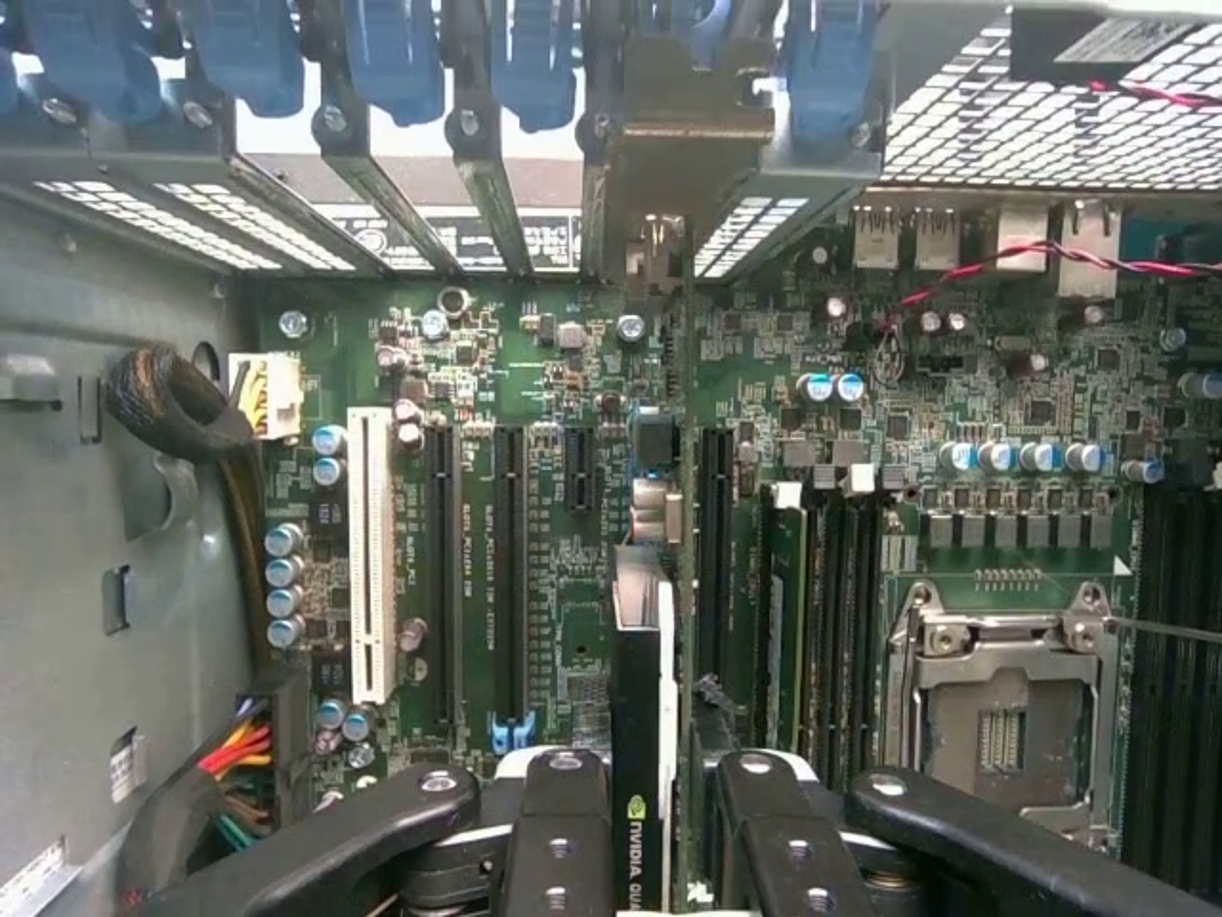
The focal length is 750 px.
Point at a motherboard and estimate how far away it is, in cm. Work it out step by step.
Pixel: (909, 482)
Edge pixels: (269, 483), (1138, 539)
Size in the image = √((1138 - 269)² + (539 - 483)²) = 871 px
Actual size ≈ 27.3 cm
Depth = focal length × actual size / size in the image = 750 × 27.3 / 871 = 23.5 cm
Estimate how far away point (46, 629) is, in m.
0.145
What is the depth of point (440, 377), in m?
0.226
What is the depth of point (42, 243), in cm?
14.2
